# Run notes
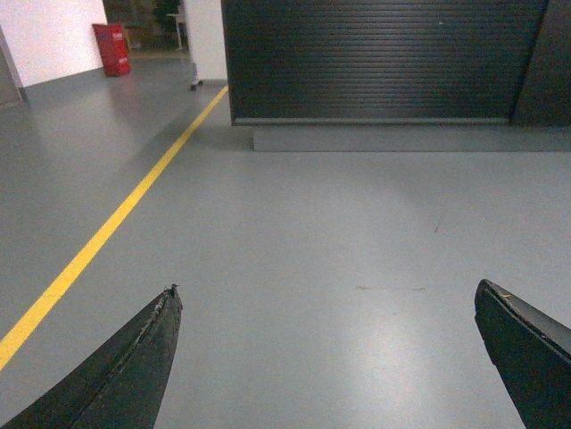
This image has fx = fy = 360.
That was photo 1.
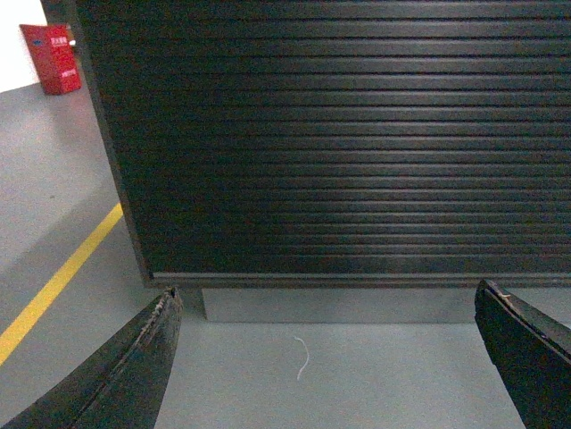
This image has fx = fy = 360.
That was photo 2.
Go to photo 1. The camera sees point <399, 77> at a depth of 163.0 cm.
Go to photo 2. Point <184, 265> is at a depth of 70.7 cm.
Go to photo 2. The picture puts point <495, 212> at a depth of 61.5 cm.
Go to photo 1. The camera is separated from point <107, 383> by 6.8 cm.
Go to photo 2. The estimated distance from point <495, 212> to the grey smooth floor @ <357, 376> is 38.6 cm.
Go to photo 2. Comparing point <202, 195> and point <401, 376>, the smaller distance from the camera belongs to point <202, 195>.
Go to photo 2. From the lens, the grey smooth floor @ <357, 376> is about 67.1 cm away.
